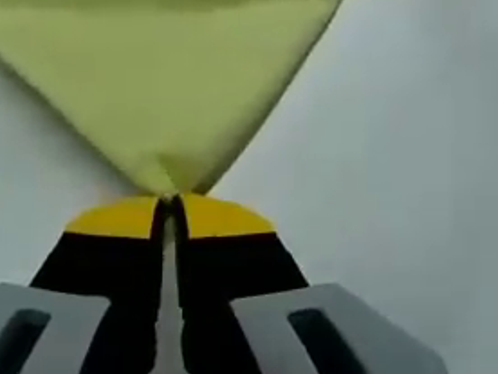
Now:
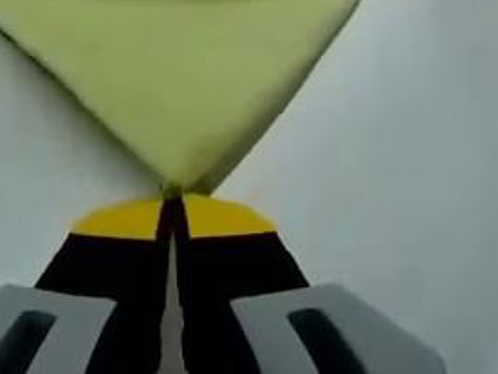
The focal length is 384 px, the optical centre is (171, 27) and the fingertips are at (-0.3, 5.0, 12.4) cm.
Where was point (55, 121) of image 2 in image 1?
[41, 134]
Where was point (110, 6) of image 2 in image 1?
[94, 16]
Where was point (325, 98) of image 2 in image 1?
[311, 100]
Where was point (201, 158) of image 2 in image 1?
[186, 167]
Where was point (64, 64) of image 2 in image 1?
[45, 78]
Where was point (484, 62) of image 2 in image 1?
[462, 64]
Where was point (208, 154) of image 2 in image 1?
[194, 163]
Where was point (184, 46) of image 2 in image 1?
[168, 56]
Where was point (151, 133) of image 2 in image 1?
[133, 147]
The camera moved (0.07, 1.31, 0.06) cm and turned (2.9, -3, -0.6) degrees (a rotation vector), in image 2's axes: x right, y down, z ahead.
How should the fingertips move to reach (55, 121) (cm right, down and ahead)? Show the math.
Match in image 1: (41, 134)
Lens distortion: significant, but it mostly cancels in the depth
Corrected for the turn = (41, 134) rotated by (-2.9, 3, 0.6) degrees = (60, 152)
Parallax in y = 152 - 121 = 31 px
Pixels from centre = 152 - 27 = 125 px
Depth = (focal length × move down - pixels from centre × move ahead) / parallax = (384 × 1.31 - 125 × 0.06) / 31 = (503.04 - 7.5) / 31 = 495.54 / 31 = 16.0 cm
Right of the camera ≈ -5.1 cm
Down from the camera ≈ 4.2 cm
From the fingertips = (right, down, depth) - fingertips = (-5.1, 4.2, 16.0) - (-0.3, 5.0, 12.4) = (-4.8, -0.8, 3.6) cm
Between the fingers? no
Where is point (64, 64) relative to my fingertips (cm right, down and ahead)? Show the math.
Match in image 1: (45, 78)
Lens distortion: small
Corrected for the turn = (45, 78) rotated by (-2.9, 3, 0.6) degrees = (65, 96)
Parallax in y = 96 - 64 = 32 px
Pixels from centre = 96 - 27 = 69 px
Depth = (focal length × move down - pixels from centre × move ahead) / parallax = (384 × 1.31 - 69 × 0.06) / 32 = (503.04 - 4.14) / 32 = 498.9 / 32 = 15.6 cm
Right of the camera ≈ -4.5 cm
Down from the camera ≈ 1.6 cm
From the fingertips = (right, down, depth) - fingertips = (-4.5, 1.6, 15.6) - (-0.3, 5.0, 12.4) = (-4.2, -3.4, 3.2) cm
Between the fingers? no
